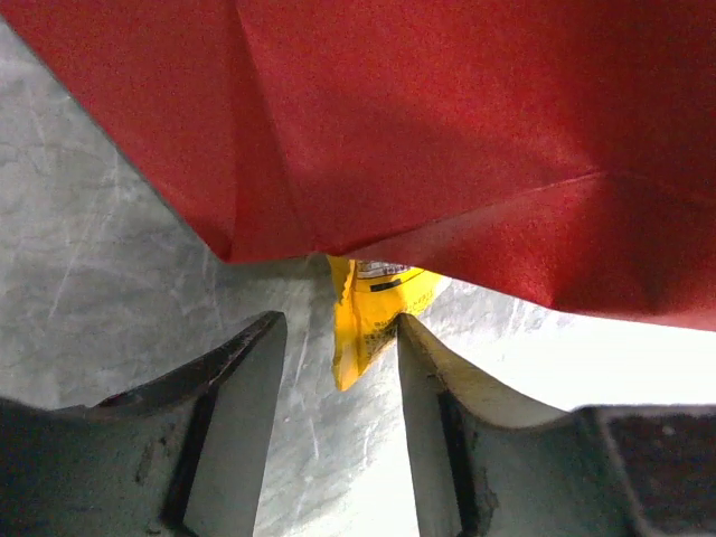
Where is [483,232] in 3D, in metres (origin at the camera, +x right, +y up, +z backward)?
(0.021, 0.006, -0.071)

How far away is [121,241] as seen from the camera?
12.1 cm

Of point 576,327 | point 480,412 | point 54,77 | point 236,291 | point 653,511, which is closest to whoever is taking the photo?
point 653,511

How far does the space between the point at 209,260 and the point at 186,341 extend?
0.088 ft

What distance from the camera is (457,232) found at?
0.073 meters

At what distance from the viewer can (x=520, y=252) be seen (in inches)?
2.85

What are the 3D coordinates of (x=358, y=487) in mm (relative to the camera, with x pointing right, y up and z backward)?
(1, -96, -195)

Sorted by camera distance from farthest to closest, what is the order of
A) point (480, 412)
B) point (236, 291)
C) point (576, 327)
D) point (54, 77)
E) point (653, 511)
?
point (576, 327) → point (236, 291) → point (54, 77) → point (480, 412) → point (653, 511)

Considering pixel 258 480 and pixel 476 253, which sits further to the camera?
pixel 258 480

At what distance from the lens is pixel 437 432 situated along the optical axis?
0.274ft

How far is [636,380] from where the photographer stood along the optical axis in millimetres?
350

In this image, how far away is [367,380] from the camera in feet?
0.605

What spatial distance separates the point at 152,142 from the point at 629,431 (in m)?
0.113

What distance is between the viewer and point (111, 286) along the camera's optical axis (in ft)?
0.401

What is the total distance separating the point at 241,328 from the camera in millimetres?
147

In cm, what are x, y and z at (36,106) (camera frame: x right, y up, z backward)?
(-7.8, 4.0, -10.5)

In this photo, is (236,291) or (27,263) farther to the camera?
(236,291)

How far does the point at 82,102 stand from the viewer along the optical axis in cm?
10.6

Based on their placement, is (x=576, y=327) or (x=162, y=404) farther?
(x=576, y=327)

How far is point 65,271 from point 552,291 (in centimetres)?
11.8

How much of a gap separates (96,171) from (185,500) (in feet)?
0.286

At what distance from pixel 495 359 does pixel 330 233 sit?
180 millimetres

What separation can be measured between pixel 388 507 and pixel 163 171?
181 millimetres
